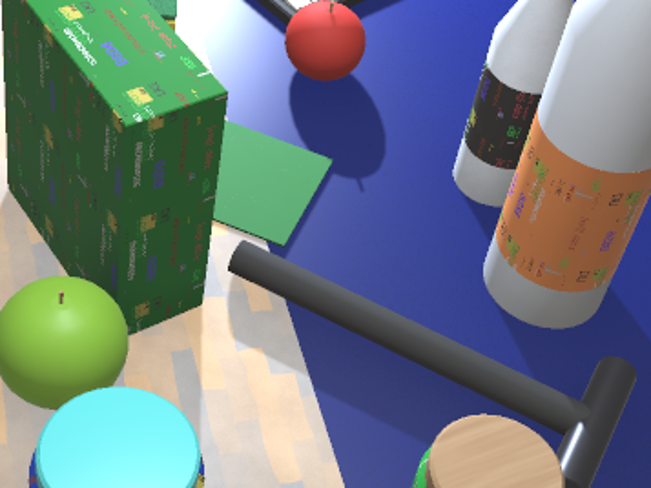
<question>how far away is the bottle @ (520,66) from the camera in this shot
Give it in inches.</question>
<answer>36.2 inches.</answer>
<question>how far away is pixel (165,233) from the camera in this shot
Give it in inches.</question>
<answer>32.4 inches.</answer>
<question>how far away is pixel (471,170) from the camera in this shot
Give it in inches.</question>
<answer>39.5 inches.</answer>
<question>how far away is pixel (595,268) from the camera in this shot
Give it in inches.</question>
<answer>35.4 inches.</answer>
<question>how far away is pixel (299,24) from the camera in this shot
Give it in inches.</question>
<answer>41.4 inches.</answer>
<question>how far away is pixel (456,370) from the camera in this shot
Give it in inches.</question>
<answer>34.5 inches.</answer>
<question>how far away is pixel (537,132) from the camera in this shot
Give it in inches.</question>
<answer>33.6 inches.</answer>
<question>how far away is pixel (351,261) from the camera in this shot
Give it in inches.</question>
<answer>37.7 inches.</answer>
